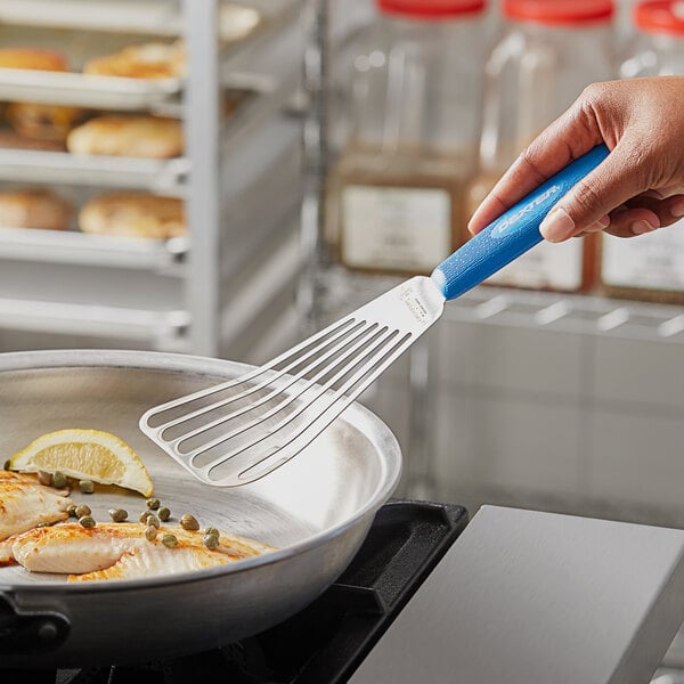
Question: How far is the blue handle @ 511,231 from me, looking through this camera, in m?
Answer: 1.213 meters

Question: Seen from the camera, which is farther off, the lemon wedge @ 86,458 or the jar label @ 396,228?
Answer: the jar label

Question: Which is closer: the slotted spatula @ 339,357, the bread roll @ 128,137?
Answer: the slotted spatula

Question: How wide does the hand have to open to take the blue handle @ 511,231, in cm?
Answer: 2.2 centimeters

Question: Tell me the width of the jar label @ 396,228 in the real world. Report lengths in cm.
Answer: 9.8 centimeters

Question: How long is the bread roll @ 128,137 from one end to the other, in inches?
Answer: 4.2 inches

